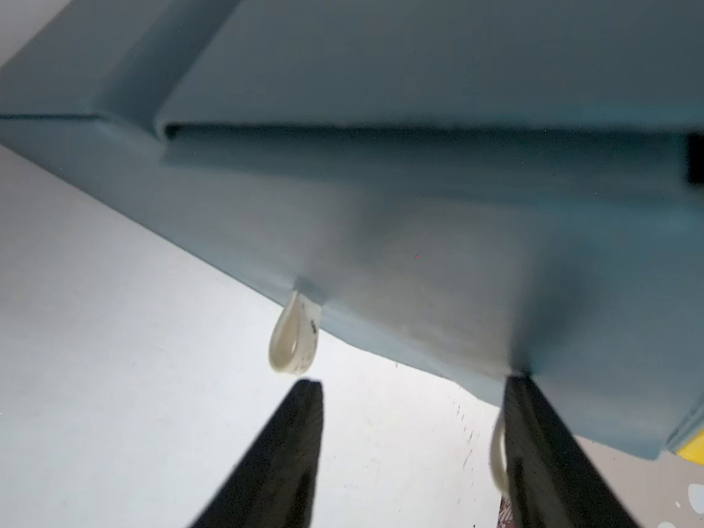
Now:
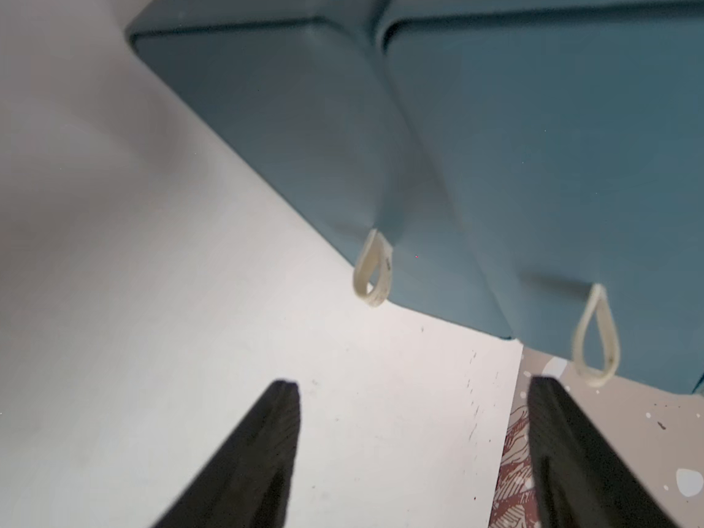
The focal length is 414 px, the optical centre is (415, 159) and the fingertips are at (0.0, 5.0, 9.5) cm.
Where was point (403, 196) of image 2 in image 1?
[313, 258]
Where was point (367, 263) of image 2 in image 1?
[287, 329]
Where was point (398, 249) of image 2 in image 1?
[329, 307]
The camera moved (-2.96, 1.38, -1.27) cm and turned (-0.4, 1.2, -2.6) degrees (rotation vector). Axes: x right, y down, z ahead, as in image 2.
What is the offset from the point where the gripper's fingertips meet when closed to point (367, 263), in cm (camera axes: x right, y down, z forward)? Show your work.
Same point in image 1: (287, 329)
Lens distortion: small
Corrected for the turn = (287, 329) rotated by (0.4, -1.2, 2.6) degrees = (270, 321)
Shift in x = 270 - 367 = -97 px
Pixels from centre = 270 - 415 = -145 px
Depth = (focal length · move right - pixels from centre · move ahead) / shift = (414 · (-2.96) - (-145) · (-1.27)) / (-97) = (-1225.44 - 184.15) / (-97) = -1409.59 / (-97) = 14.5 cm
Right of the camera ≈ -1.7 cm
Down from the camera ≈ 3.4 cm
From the fingertips = (right, down, depth) - fingertips = (-1.7, 3.4, 14.5) - (0.0, 5.0, 9.5) = (-1.7, -1.6, 5.0) cm
If I closed now, would that point be between the fingertips? no
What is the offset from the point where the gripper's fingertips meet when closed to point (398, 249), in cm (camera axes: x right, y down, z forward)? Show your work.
Same point in image 1: (329, 307)
Lens distortion: small
Corrected for the turn = (329, 307) rotated by (0.4, -1.2, 2.6) degrees = (314, 300)
Shift in x = 314 - 398 = -84 px
Pixels from centre = 314 - 415 = -101 px
Depth = (focal length · move right - pixels from centre · move ahead) / shift = (414 · (-2.96) - (-101) · (-1.27)) / (-84) = (-1225.44 - 128.27) / (-84) = -1353.71 / (-84) = 16.1 cm
Right of the camera ≈ -0.7 cm
Down from the camera ≈ 3.3 cm
From the fingertips = (right, down, depth) - fingertips = (-0.7, 3.3, 16.1) - (0.0, 5.0, 9.5) = (-0.7, -1.7, 6.6) cm
If I closed now, would that point be between the fingertips? no
